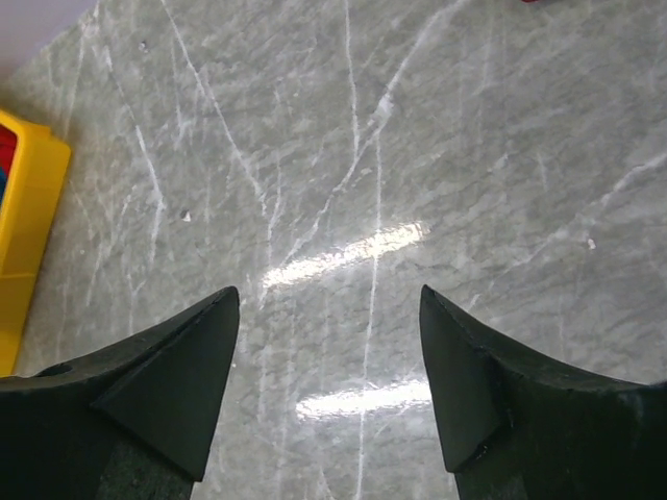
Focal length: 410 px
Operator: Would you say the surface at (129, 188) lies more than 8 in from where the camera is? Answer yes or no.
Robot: yes
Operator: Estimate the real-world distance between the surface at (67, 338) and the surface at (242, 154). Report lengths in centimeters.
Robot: around 35 cm
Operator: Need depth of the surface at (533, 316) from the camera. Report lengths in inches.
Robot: around 12 in
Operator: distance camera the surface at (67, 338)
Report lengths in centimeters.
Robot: around 52 cm
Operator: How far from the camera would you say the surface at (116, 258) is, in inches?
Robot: around 19 in
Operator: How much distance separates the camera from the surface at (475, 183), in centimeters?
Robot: around 31 cm
